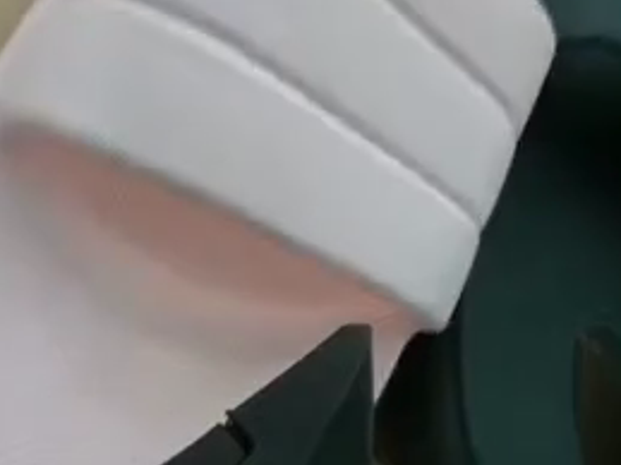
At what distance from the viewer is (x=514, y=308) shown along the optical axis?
0.633 feet

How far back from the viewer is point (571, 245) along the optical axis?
211 mm

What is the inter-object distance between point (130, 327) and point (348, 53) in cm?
6.2

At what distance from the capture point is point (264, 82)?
5.08 inches

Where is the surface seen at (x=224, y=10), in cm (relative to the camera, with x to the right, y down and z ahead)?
(-1.3, -3.5, 12.5)

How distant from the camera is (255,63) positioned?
12.8 centimetres

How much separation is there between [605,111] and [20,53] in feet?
0.50

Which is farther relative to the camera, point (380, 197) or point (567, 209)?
point (567, 209)

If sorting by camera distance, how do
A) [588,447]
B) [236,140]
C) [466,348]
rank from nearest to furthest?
1. [588,447]
2. [236,140]
3. [466,348]

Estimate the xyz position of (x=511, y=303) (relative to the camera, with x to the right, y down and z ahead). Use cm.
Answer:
(5.1, 1.8, 19.3)

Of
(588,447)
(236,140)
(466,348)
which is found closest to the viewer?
(588,447)

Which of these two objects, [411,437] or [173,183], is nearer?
[173,183]

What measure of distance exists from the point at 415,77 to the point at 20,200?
7.1 cm

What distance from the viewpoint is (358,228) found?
14.1cm

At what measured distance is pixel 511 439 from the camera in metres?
0.18

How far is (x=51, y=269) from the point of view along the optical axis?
13.6 cm

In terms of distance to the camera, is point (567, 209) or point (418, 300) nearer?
point (418, 300)

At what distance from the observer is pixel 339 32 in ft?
0.44

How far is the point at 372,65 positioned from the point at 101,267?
0.06 meters

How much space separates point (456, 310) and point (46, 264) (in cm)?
9.1

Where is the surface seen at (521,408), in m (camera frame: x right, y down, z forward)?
(0.052, 0.044, 0.188)

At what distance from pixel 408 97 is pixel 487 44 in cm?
2.3

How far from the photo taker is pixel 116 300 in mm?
142
